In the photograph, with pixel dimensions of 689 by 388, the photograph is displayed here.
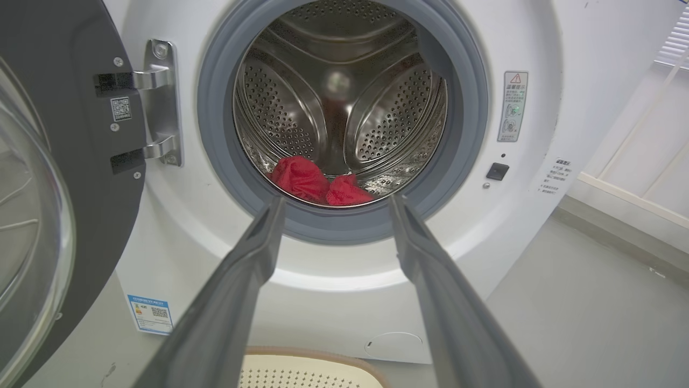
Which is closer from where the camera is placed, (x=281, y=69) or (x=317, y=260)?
(x=317, y=260)

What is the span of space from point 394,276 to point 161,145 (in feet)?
1.223

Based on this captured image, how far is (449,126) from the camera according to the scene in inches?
14.44

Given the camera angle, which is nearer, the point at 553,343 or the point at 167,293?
the point at 167,293

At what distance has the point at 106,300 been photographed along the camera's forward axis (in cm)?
55.0

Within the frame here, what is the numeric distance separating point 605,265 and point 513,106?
4.274ft

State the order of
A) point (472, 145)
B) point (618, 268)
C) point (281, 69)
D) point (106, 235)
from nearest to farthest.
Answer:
point (106, 235)
point (472, 145)
point (281, 69)
point (618, 268)

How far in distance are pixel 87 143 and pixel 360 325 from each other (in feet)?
1.547

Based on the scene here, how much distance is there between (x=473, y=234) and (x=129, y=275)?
1.759 feet

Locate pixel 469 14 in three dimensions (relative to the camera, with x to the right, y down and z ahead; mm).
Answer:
(126, -171, 258)

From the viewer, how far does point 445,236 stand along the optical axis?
16.01 inches

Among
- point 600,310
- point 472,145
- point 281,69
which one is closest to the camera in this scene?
point 472,145

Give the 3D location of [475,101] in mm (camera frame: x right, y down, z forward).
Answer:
(151, -99, 301)

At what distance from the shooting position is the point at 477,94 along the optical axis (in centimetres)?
29.7

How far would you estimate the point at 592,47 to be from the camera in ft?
0.841

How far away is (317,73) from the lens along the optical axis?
0.637m

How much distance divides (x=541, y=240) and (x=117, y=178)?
1.452 meters

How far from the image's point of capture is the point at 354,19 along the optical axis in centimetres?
57.9

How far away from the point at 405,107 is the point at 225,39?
52.4 centimetres

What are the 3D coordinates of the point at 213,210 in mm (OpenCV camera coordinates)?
(-183, 33, 378)

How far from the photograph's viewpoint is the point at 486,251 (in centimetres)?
39.7

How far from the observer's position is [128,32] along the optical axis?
0.250 m
